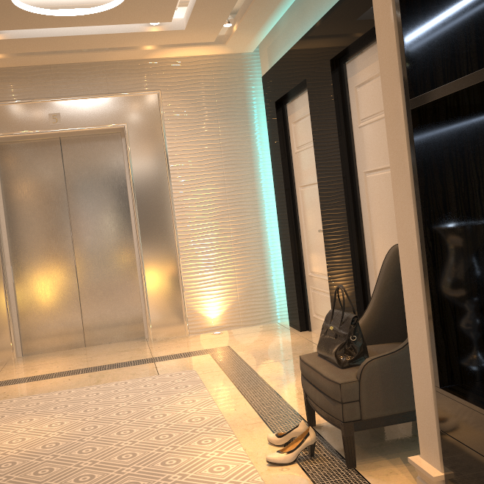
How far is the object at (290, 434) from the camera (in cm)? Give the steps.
Opposite edges: (268, 442), (308, 426)
Actual size: about 20.0 cm
Apparent size = sqrt((308 - 268)^2 + (442 - 426)^2) = 43 px
Focal length: about 650 px
Distance = focal length * actual size / apparent size = 650 * 20.0 / 43 = 302.3 cm
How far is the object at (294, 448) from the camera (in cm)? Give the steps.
Opposite edges: (269, 462), (314, 431)
Actual size: about 24.3 cm
Apparent size = sqrt((314 - 269)^2 + (462 - 431)^2) = 55 px
Distance = focal length * actual size / apparent size = 650 * 24.3 / 55 = 287.2 cm
